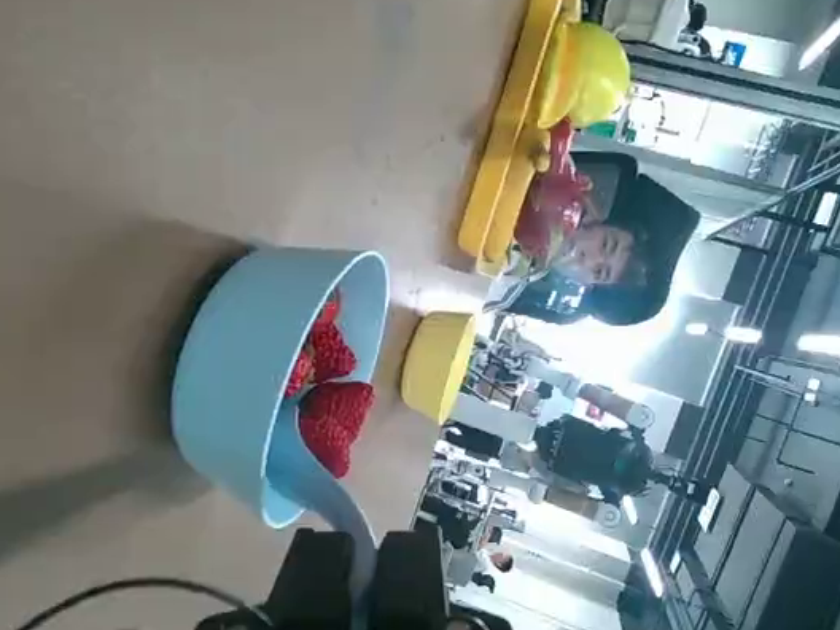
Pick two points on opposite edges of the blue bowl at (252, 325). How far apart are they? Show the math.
Actual size ≈ 9.3 cm
Edge pixels: (237, 496), (310, 249)
Size in the image = √((310 - 237)² + (496 - 249)²) = 258 px
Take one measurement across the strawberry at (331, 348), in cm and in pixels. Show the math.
Actual size ≈ 2.5 cm
Edge pixels: (326, 324), (337, 377)
Size in the image = √((337 - 326)² + (377 - 324)²) = 54 px
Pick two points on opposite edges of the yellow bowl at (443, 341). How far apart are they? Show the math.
Actual size ≈ 10.2 cm
Edge pixels: (422, 413), (449, 311)
Size in the image = √((449 - 422)² + (413 - 311)²) = 106 px
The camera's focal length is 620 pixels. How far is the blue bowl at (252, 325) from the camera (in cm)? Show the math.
Depth = focal length · actual size / size in the image = 620 · 9.3 / 258 = 22.3 cm
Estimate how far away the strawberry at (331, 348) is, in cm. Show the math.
Depth = focal length · actual size / size in the image = 620 · 2.5 / 54 = 28.7 cm
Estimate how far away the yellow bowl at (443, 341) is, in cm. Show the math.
Depth = focal length · actual size / size in the image = 620 · 10.2 / 106 = 59.7 cm
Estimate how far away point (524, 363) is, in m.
2.681
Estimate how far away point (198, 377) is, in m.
0.208
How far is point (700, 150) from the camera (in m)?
5.963
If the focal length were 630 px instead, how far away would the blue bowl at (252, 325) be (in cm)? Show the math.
Depth = focal length · actual size / size in the image = 630 · 9.3 / 258 = 22.7 cm
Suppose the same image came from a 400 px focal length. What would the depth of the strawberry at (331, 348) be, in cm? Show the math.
Depth = focal length · actual size / size in the image = 400 · 2.5 / 54 = 18.5 cm
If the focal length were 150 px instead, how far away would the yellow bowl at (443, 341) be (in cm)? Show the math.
Depth = focal length · actual size / size in the image = 150 · 10.2 / 106 = 14.4 cm
